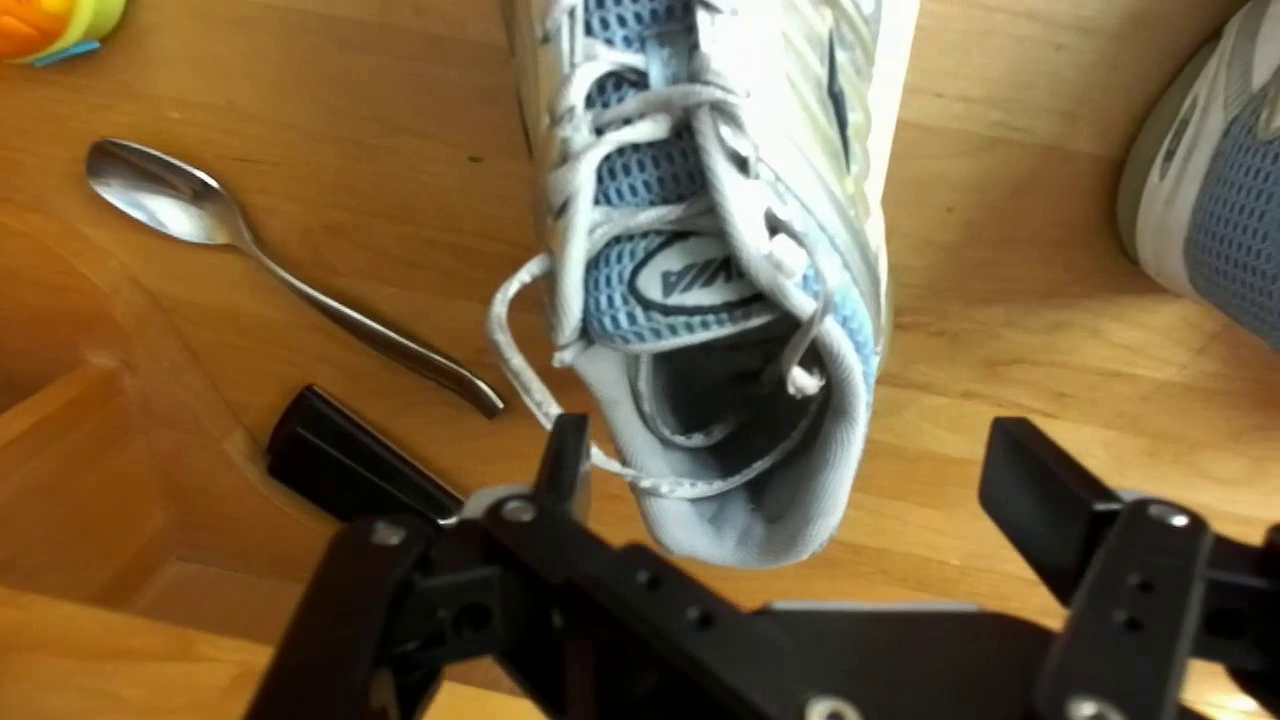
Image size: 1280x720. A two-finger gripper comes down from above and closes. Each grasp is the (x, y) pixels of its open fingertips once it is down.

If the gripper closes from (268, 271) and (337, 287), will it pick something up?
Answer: No

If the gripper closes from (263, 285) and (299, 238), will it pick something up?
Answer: Yes

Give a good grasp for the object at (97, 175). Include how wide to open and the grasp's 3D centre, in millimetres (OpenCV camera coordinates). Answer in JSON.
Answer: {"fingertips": [[307, 312], [327, 266]], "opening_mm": 31, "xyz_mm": [-156, -35, 349]}

